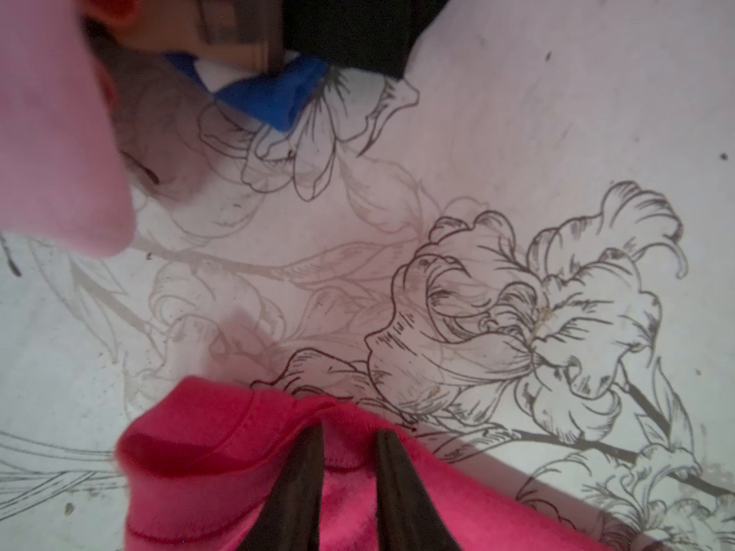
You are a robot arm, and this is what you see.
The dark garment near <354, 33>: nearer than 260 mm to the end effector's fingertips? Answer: Yes.
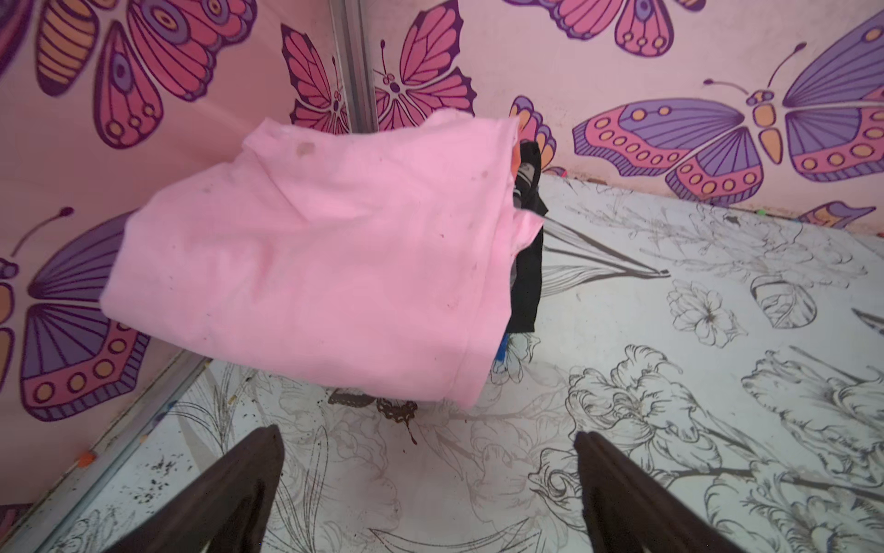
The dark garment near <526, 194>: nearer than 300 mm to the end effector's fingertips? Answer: Yes.
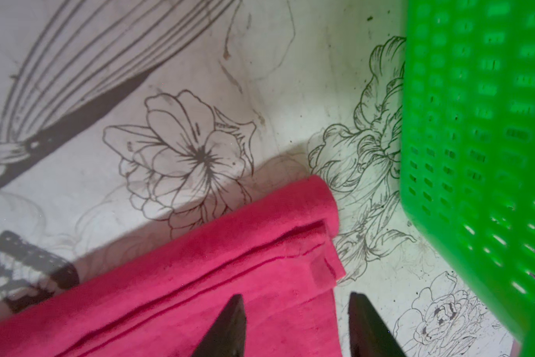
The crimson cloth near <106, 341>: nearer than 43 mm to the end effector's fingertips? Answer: No.
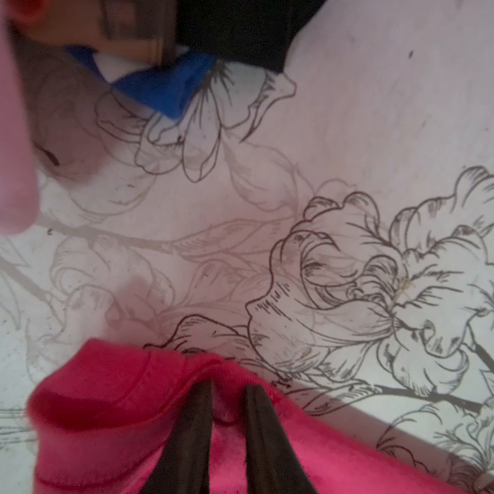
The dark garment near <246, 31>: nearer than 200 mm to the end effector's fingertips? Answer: Yes.
